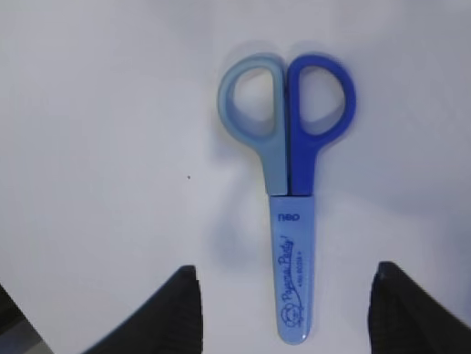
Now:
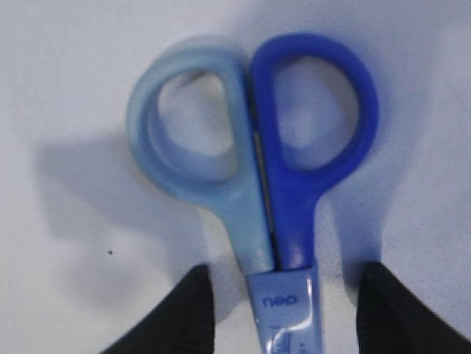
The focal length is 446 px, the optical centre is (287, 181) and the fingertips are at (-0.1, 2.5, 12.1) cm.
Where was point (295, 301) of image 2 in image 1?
[298, 219]
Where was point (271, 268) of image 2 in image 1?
[286, 193]
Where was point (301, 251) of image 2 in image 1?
[304, 184]
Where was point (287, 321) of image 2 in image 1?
[291, 233]
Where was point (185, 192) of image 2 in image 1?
[244, 137]
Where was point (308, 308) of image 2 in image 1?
[306, 226]
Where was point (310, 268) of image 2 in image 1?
[309, 197]
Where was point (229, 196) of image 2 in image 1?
[267, 143]
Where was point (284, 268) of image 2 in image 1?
[293, 194]
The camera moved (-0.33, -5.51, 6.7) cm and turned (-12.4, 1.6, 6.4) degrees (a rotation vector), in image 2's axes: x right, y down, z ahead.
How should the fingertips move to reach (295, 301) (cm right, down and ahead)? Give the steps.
Match in image 1: (298, 219)
Lens distortion: small
With the camera's turn undone = (298, 219) rotated by (12.4, -1.6, -6.4) degrees = (284, 121)
Parallax in y = 121 - 301 = -180 px
Pixels from centre = 121 - 181 = -60 px
Depth = (focal length · move down - pixels from centre · move ahead) / parallax = (446 · (-5.51) - (-60) · 6.7) / (-180) = (-2457.46 - (-402)) / (-180) = -2055.46 / (-180) = 11.4 cm
Right of the camera = (x - centre x) · depth / focal length = (295 - 287) · 11.4 / 446 = 0.2 cm
Down from the camera = (y - centre y) · depth / focal length = (301 - 181) · 11.4 / 446 = 3.1 cm
From the fingertips = (right, down, depth) - fingertips = (0.2, 3.1, 11.4) - (-0.1, 2.5, 12.1) = (0.3, 0.6, -0.7) cm
If I closed now, would that point be between the fingertips? yes
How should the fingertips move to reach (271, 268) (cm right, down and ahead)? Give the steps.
Match in image 1: (286, 193)
Lens distortion: small
With the camera's turn undone = (286, 193) rotated by (12.4, -1.6, -6.4) degrees = (269, 96)
Parallax in y = 96 - 268 = -172 px
Pixels from centre = 96 - 181 = -85 px
Depth = (focal length · move down - pixels from centre · move ahead) / parallax = (446 · (-5.51) - (-85) · 6.7) / (-172) = (-2457.46 - (-569.5)) / (-172) = -1887.96 / (-172) = 11.0 cm
Right of the camera = (x - centre x) · depth / focal length = (271 - 287) · 11.0 / 446 = -0.4 cm
Down from the camera = (y - centre y) · depth / focal length = (268 - 181) · 11.0 / 446 = 2.1 cm
From the fingertips = (right, down, depth) - fingertips = (-0.4, 2.1, 11.0) - (-0.1, 2.5, 12.1) = (-0.3, -0.4, -1.1) cm
If I closed now, would that point be between the fingertips? yes
